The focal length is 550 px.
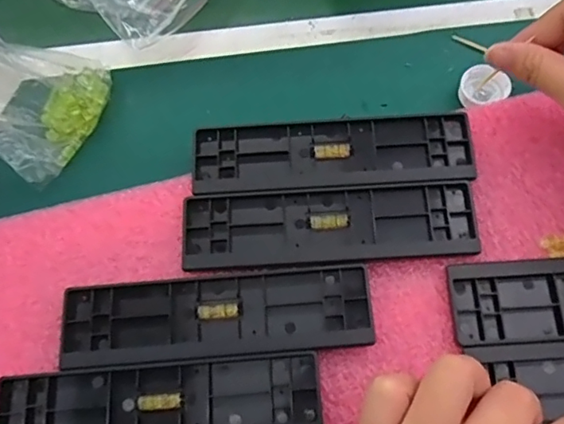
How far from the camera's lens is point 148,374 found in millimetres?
281

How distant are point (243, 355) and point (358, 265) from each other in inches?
2.99

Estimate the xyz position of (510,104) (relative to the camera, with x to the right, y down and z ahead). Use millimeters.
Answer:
(138, -65, 324)

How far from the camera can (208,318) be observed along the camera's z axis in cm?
28.9

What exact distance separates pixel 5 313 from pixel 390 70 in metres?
0.269

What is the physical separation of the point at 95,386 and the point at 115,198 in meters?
0.103

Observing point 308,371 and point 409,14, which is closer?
point 308,371

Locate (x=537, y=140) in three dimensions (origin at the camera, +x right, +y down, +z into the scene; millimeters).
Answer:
(150, -42, 314)

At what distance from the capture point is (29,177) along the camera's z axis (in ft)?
1.128

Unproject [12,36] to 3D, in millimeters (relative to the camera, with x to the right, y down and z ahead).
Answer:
(-188, -122, 395)

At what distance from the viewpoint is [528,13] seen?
1.215 feet

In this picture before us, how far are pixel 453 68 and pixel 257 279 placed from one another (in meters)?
0.190

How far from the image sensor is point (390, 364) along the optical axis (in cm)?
27.9

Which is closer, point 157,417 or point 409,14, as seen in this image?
point 157,417

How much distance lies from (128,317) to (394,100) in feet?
0.683

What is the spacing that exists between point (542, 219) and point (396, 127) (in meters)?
0.097

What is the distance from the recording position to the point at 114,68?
0.368 meters

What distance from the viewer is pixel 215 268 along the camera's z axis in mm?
297

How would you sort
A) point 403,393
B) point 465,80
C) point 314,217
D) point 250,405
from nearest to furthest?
point 403,393 → point 250,405 → point 314,217 → point 465,80

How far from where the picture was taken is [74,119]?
352mm

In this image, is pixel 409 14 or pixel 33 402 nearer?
pixel 33 402

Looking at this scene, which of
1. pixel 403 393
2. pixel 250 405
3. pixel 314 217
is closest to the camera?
pixel 403 393

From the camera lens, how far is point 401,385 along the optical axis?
0.718ft
